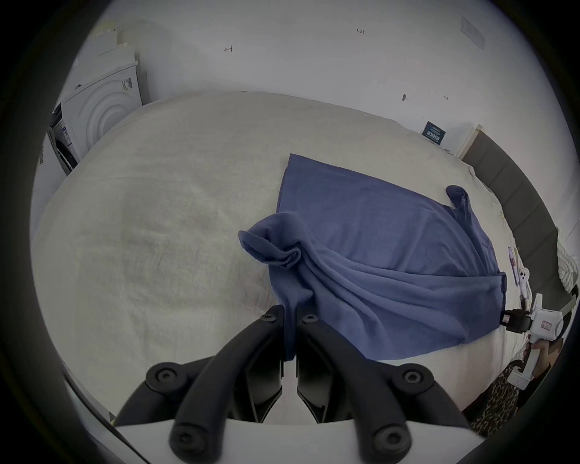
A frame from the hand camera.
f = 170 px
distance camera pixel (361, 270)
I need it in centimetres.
18.4 cm

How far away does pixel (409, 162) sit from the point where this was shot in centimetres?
40.1 cm

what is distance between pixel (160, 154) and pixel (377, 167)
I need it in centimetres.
48.2 cm

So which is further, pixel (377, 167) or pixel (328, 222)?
pixel (377, 167)

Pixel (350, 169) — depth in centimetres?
31.1 cm

